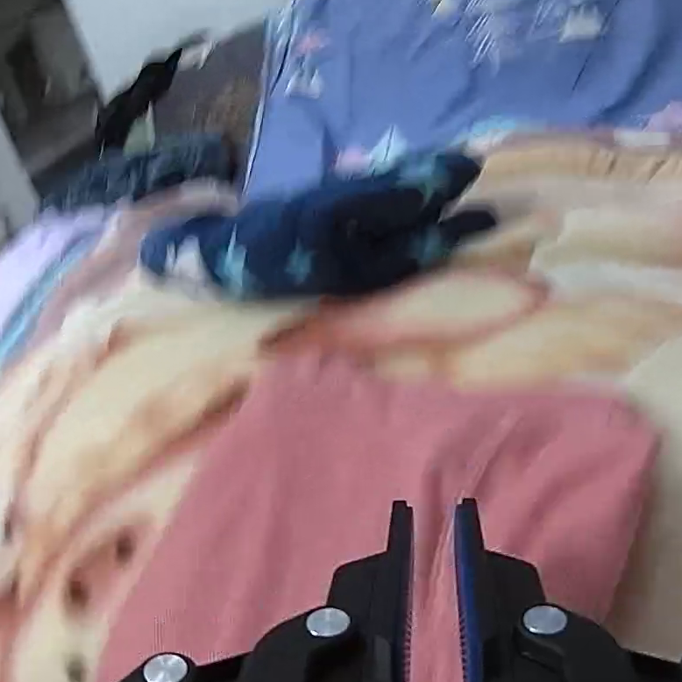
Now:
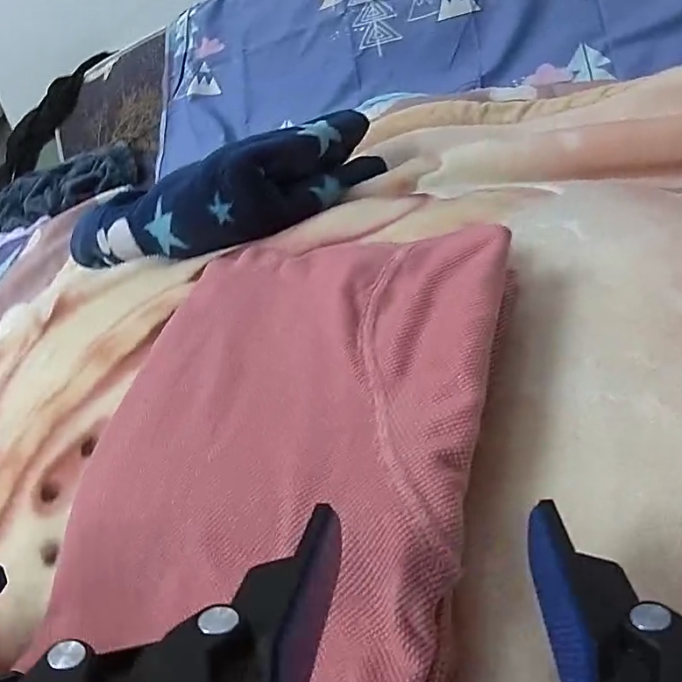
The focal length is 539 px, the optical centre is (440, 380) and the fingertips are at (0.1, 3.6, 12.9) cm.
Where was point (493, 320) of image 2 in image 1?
[622, 558]
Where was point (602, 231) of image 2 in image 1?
out of view
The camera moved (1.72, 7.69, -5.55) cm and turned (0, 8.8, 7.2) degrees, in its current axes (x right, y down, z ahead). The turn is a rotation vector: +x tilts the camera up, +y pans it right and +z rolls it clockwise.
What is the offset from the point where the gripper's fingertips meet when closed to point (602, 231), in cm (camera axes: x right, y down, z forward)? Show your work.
In image 1: out of view, so can't triangulate
Estimated depth ~ 26.9 cm
Right of the camera ~ 8.6 cm
Down from the camera ~ -7.9 cm
Offset = (right, down, depth) - fingertips = (8.6, -7.9, 26.9) - (0.1, 3.6, 12.9) = (8.5, -11.5, 14.0) cm
Would the fingertips close on that exact spot? no
